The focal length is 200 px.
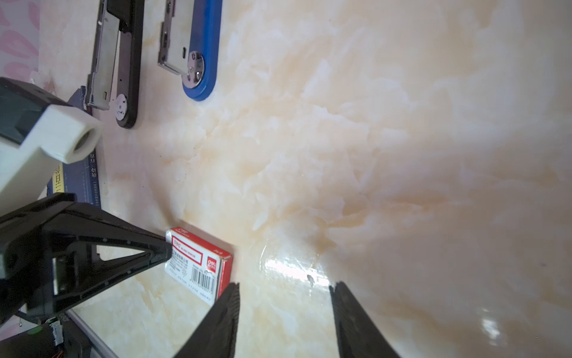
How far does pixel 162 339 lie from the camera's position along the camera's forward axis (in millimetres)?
205

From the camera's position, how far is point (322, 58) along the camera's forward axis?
0.124 m

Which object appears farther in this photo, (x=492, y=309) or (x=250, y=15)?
(x=250, y=15)

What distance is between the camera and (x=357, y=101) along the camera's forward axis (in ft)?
0.373

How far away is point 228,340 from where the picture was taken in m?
0.078

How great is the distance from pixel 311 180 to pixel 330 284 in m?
0.060

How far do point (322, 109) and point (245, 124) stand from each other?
61mm

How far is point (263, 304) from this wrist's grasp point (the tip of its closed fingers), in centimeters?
6.1

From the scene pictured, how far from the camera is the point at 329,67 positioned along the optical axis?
122 mm

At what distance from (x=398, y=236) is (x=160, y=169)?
0.218 metres

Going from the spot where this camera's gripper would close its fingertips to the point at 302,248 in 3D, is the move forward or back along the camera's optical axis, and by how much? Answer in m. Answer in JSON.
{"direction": "forward", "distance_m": 0.035}

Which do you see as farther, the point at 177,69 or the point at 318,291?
the point at 177,69

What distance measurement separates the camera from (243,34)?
6.11 inches

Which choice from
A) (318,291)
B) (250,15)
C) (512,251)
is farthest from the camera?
(250,15)

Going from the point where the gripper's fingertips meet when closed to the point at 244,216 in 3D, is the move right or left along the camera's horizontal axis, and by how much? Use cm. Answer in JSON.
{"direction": "left", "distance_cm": 2.9}

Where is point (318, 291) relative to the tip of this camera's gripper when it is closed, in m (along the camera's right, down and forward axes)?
(0.022, 0.014, 0.030)

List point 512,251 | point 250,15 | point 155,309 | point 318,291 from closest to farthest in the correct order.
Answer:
point 512,251 < point 318,291 < point 250,15 < point 155,309

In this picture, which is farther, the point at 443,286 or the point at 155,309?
the point at 155,309

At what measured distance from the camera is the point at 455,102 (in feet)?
0.303

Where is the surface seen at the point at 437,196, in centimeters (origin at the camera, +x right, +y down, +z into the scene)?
(7.3, 0.7, 9.5)

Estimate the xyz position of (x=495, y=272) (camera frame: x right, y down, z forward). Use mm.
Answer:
(91, 37, 85)

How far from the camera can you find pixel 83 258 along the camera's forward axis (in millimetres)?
154

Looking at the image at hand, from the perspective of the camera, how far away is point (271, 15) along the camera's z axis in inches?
5.61

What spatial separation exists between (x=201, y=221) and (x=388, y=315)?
0.493 ft

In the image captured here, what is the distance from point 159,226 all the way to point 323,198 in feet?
0.586

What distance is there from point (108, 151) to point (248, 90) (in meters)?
0.240

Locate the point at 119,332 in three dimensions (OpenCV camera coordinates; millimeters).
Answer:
(-207, 179, 250)
